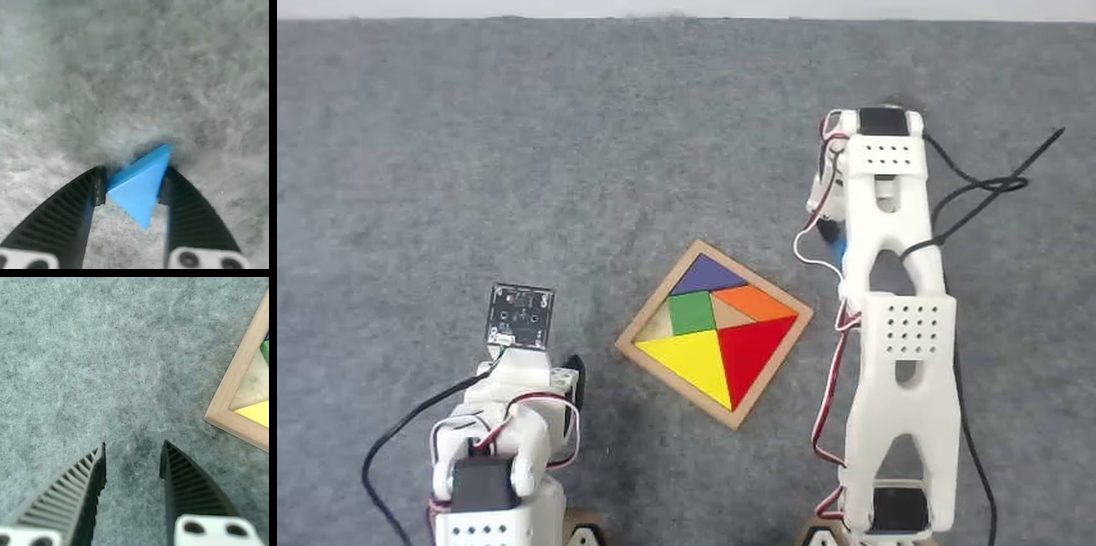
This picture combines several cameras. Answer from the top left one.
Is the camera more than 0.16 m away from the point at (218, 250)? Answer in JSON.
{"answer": false}
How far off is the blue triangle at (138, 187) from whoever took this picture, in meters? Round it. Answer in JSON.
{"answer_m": 0.11}
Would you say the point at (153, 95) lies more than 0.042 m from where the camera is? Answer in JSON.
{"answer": true}
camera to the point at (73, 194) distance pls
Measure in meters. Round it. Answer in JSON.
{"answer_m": 0.10}
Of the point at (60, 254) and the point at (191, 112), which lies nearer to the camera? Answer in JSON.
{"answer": "point at (60, 254)"}
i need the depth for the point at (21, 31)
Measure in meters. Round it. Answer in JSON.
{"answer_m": 0.09}
